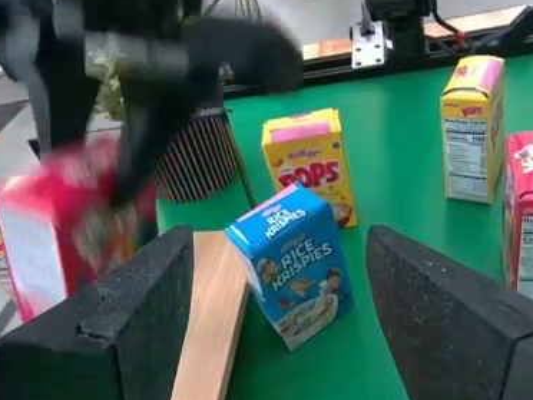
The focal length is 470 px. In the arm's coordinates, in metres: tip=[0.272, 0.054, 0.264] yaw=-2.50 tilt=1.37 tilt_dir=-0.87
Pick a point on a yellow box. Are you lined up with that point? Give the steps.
Yellow box: pixel (303, 136)
Spot straight below the gripper: below the image
Gap right in the image ≈ 0.009 m
Gap up in the image ≈ 0.289 m
Image right, in the arm's axes = (cos(yaw), sin(yaw)) = (cos(-2.50), sin(-2.50)) = (-0.801, -0.598)
Image up, in the arm's axes = (-sin(yaw), cos(yaw)) = (0.598, -0.801)
Move = gap right * image right + gap up * image up = 0.009 * (-0.801, -0.598) + 0.289 * (0.598, -0.801) = (0.166, -0.237) m
New position = tip + move = (0.272, 0.054) + (0.166, -0.237) = (0.438, -0.183) m
Distance to move = sqrt(0.166^2 + (-0.237)^2) = 0.289 m
Lined up (within 0.02 m)? 0.289 >= 0.02, so no
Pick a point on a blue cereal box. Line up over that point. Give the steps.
Blue cereal box: pixel (284, 237)
Spot straight below the gripper: below the image
Gap right in the image ≈ -0.020 m
Gap up in the image ≈ 0.171 m
Image right, in the arm's axes = (cos(yaw), sin(yaw)) = (cos(-2.50), sin(-2.50)) = (-0.801, -0.598)
Image up, in the arm's axes = (-sin(yaw), cos(yaw)) = (0.598, -0.801)
Move = gap right * image right + gap up * image up = -0.020 * (-0.801, -0.598) + 0.171 * (0.598, -0.801) = (0.118, -0.125) m
New position = tip + move = (0.272, 0.054) + (0.118, -0.125) = (0.390, -0.071) m
Distance to move = sqrt(0.118^2 + (-0.125)^2) = 0.172 m
Already lined up (within 0.02 m)? 0.172 >= 0.02, so no
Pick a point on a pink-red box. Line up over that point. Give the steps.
Pink-red box: pixel (70, 240)
Spot straight below the gripper: below the image
Gap right in the image ≈ -0.097 m
Gap up in the image ≈ 0.070 m
Image right, in the arm's axes = (cos(yaw), sin(yaw)) = (cos(-2.50), sin(-2.50)) = (-0.801, -0.598)
Image up, in the arm's axes = (-sin(yaw), cos(yaw)) = (0.598, -0.801)
Move = gap right * image right + gap up * image up = -0.097 * (-0.801, -0.598) + 0.070 * (0.598, -0.801) = (0.120, 0.002) m
New position = tip + move = (0.272, 0.054) + (0.120, 0.002) = (0.392, 0.056) m
Distance to move = sqrt(0.120^2 + 0.002^2) = 0.120 m
Already lined up (within 0.02 m)? 0.120 >= 0.02, so no
